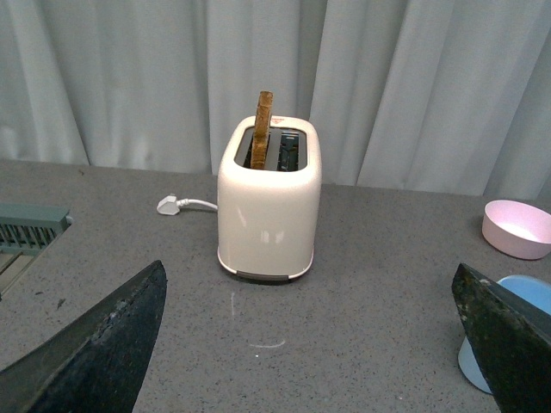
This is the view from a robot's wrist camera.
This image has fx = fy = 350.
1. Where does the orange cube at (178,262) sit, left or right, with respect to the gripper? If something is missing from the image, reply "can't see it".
can't see it
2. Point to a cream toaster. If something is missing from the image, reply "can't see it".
(266,207)
